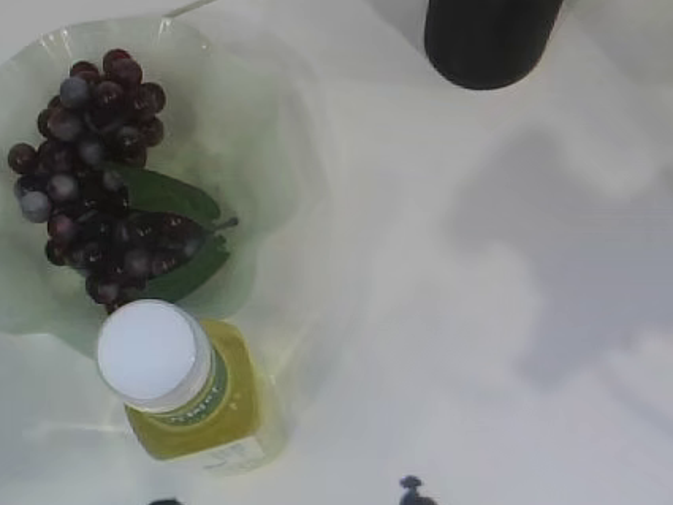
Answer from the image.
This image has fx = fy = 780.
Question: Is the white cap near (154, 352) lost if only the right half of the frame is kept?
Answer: yes

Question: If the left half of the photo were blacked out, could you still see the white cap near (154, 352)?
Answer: no

